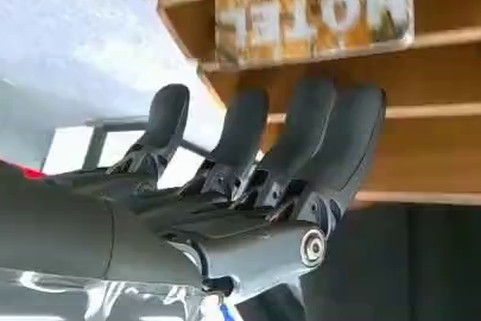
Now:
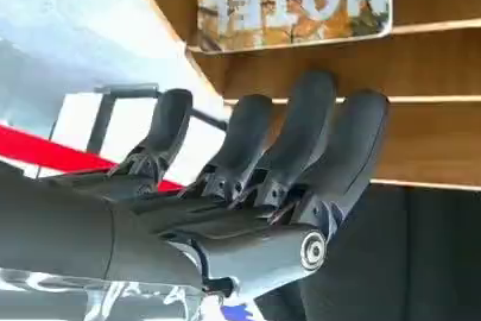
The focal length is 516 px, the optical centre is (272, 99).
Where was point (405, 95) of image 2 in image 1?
[417, 104]
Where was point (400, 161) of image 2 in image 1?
[414, 176]
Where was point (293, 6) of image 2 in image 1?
[313, 19]
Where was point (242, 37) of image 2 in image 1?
[261, 50]
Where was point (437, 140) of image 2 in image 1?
[451, 155]
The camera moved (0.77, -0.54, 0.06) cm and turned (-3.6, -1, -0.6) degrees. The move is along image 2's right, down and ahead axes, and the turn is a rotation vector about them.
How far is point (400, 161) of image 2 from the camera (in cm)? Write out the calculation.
Same point in image 1: (414, 176)
Lens distortion: small
With the camera's turn undone = (414, 176) rotated by (3.6, 1, 0.6) degrees = (422, 145)
Disparity in x = 422 - 400 = 22 px
Pixels from centre = 422 - 272 = 150 px
Depth = (focal length * move right - pixels from centre * move ahead) / disparity = (516 * 0.77 - 150 * 0.06) / 22 = (397.32 - 9) / 22 = 388.32 / 22 = 17.7 cm
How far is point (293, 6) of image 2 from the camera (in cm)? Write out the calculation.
Same point in image 1: (313, 19)
Lens distortion: small
With the camera's turn undone = (313, 19) rotated by (3.6, 1, 0.6) degrees = (324, -14)
Disparity in x = 324 - 293 = 31 px
Pixels from centre = 324 - 272 = 52 px
Depth = (focal length * move right - pixels from centre * move ahead) / disparity = (516 * 0.77 - 52 * 0.06) / 31 = (397.32 - 3.12) / 31 = 394.2 / 31 = 12.7 cm
